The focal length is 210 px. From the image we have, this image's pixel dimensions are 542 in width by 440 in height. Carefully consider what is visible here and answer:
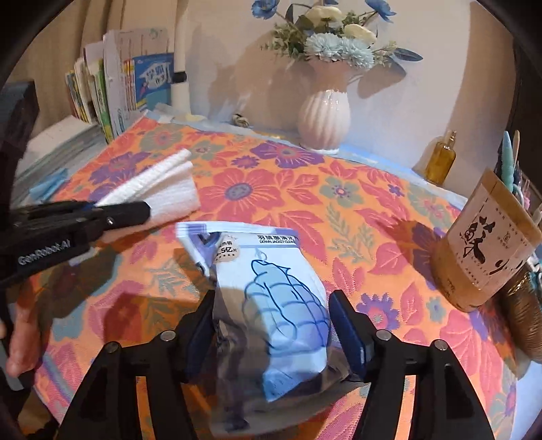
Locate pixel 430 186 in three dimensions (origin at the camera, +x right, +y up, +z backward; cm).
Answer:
(31.6, 10.7, -32.3)

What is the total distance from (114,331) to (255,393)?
112 millimetres

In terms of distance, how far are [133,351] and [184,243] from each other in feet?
0.231

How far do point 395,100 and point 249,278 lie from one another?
1.458ft

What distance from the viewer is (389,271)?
6.65 inches

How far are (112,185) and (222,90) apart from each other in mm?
355

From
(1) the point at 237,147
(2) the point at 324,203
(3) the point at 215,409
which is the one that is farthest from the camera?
(1) the point at 237,147

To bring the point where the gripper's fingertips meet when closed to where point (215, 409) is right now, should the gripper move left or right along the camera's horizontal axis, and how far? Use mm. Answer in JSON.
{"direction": "left", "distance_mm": 34}

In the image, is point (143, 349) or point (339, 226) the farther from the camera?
point (339, 226)

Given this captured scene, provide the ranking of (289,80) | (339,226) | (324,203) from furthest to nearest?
1. (289,80)
2. (324,203)
3. (339,226)

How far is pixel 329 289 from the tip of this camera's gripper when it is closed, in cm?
4.7

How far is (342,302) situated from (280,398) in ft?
0.180

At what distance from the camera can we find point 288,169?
273mm

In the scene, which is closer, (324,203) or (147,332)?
(147,332)

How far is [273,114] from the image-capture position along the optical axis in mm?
416

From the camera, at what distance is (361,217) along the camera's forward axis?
0.219m

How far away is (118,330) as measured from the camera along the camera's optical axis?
0.354ft

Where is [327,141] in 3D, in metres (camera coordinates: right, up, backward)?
(0.089, 0.163, -0.311)

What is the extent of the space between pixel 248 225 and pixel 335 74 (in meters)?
0.289

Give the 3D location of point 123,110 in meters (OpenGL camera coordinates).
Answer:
(-0.353, 0.304, -0.324)

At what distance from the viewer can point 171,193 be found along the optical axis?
156mm

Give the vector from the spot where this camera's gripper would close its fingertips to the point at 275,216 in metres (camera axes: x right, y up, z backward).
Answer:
(0.001, 0.059, -0.075)

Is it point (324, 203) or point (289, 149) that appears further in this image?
point (289, 149)

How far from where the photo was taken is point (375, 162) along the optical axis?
0.350 m

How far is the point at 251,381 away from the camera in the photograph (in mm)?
72

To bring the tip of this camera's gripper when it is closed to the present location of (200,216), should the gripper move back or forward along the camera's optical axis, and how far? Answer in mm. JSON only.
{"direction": "forward", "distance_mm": 66}

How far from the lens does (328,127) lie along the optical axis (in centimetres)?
29.1
